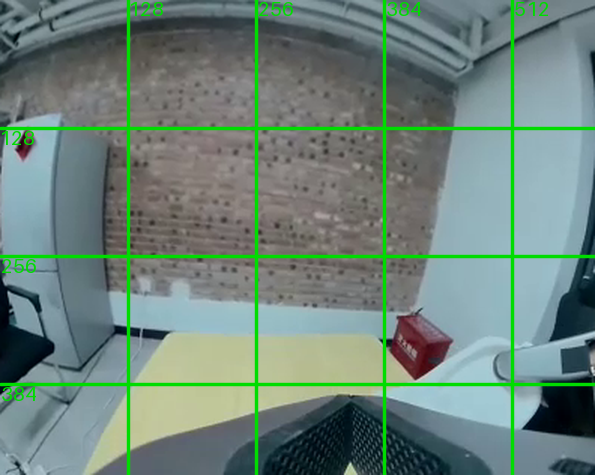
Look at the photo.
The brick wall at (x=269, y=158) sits 157 centimeters from the camera.
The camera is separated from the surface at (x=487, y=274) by 110 centimeters.
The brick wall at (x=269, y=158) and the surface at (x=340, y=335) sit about 131 centimeters from each other.
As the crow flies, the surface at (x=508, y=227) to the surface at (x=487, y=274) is 32 centimeters.
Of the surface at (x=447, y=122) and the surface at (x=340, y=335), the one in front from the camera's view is the surface at (x=340, y=335).
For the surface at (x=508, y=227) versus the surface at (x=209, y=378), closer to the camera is the surface at (x=209, y=378).
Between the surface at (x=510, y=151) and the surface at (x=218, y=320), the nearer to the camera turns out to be the surface at (x=510, y=151).
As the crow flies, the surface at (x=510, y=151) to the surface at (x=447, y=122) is 72 centimeters.
